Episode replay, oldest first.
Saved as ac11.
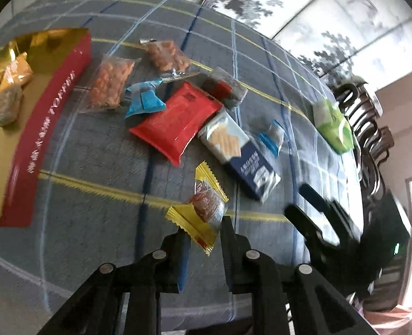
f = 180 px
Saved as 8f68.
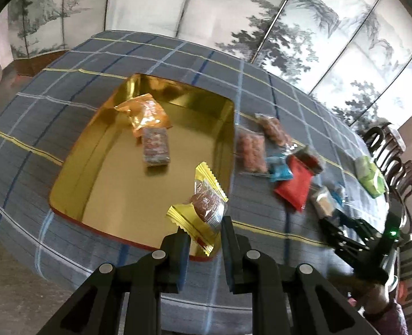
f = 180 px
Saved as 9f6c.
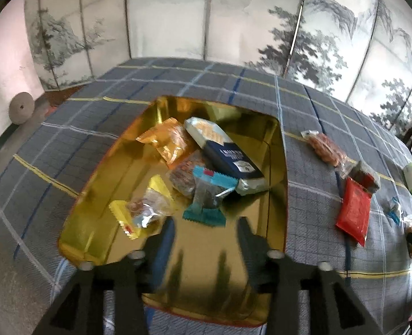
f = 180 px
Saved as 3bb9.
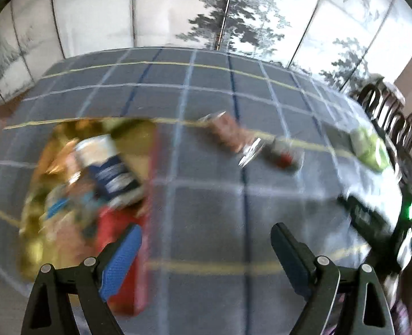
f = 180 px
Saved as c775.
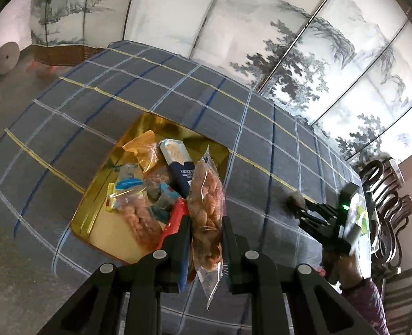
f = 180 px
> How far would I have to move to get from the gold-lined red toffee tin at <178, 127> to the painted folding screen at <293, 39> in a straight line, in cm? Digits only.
89.0
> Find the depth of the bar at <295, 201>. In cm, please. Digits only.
35.9
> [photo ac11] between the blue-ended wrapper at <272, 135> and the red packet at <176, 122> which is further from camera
blue-ended wrapper
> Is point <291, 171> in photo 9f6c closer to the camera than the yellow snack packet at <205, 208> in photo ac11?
No.
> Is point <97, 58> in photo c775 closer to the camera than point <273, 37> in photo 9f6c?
Yes.
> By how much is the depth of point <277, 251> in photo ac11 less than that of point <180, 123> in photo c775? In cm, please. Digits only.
17.2
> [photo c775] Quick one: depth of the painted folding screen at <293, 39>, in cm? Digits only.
67.7
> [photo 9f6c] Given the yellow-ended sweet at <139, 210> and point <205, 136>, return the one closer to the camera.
yellow-ended sweet at <139, 210>
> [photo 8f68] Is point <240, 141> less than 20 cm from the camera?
No.
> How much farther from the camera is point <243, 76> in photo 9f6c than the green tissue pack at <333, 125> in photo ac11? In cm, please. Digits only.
11.6
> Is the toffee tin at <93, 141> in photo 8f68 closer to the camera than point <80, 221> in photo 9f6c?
No.
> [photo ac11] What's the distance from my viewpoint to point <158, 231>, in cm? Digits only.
15.4
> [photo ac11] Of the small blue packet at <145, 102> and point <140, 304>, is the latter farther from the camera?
No.
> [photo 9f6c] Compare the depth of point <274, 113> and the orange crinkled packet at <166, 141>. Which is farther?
point <274, 113>
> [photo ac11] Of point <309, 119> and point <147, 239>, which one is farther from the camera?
point <309, 119>
